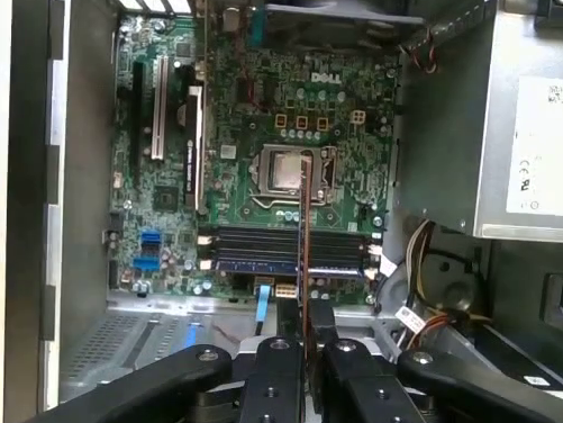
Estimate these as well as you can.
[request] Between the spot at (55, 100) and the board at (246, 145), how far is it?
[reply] 18.4 cm
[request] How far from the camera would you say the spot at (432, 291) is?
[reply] 42.8 cm
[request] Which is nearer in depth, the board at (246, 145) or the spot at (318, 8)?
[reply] the spot at (318, 8)
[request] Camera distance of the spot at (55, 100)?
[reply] 22.9 cm
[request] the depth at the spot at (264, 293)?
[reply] 38.7 cm
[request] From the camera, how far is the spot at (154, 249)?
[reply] 39.0 cm
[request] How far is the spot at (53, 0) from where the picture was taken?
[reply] 22.2 cm
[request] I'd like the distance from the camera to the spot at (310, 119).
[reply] 39.0 cm
